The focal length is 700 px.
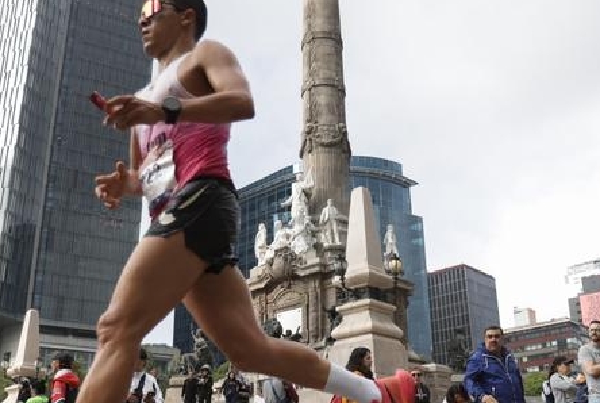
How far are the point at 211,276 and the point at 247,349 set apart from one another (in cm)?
35

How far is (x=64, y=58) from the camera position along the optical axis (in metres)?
77.2

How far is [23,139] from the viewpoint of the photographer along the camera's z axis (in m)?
70.3

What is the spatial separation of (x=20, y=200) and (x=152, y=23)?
2806 inches

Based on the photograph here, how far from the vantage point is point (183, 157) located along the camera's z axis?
278 centimetres

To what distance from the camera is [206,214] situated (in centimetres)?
263

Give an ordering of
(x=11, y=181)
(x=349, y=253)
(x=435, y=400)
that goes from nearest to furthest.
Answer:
1. (x=349, y=253)
2. (x=435, y=400)
3. (x=11, y=181)

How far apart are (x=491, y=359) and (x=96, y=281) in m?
70.1

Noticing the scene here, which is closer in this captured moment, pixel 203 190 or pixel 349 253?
pixel 203 190

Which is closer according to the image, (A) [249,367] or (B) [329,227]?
(A) [249,367]

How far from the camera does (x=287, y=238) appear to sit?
3218cm

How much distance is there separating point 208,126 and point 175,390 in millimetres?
23727

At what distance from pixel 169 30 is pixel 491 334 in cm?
488

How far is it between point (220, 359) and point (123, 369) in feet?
159

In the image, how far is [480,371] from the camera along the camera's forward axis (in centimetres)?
677

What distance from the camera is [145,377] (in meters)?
7.70

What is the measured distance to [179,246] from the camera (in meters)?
2.59

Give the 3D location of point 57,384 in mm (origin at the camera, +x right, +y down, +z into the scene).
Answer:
(-2394, 1806, 6909)

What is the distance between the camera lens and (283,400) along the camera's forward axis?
27.4ft

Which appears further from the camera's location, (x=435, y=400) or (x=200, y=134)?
(x=435, y=400)

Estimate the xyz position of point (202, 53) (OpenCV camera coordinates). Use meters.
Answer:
(-0.41, -0.61, 2.90)

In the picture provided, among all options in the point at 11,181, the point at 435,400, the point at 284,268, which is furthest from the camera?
the point at 11,181

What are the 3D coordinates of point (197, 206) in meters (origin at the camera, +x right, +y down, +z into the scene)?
(-0.38, 0.02, 2.64)
